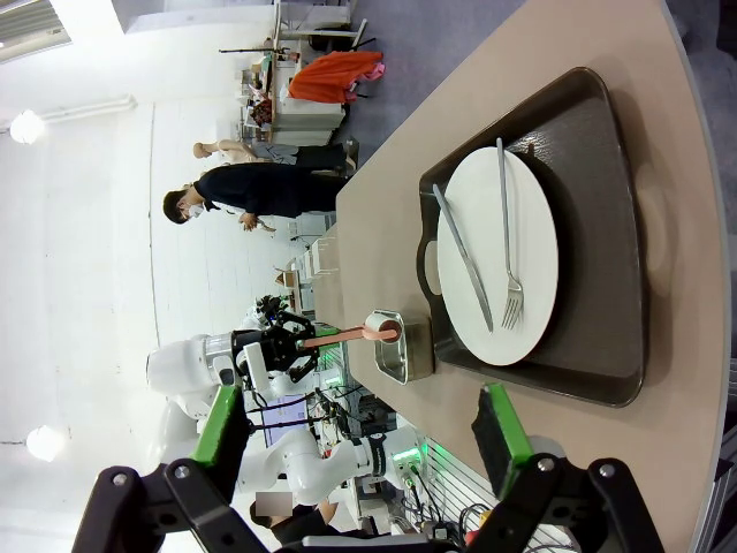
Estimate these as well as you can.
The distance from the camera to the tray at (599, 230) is 1.1 ft.
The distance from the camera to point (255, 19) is 10.7 ft.
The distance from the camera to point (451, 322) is 1.9 ft.
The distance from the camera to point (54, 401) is 10.9 ft.
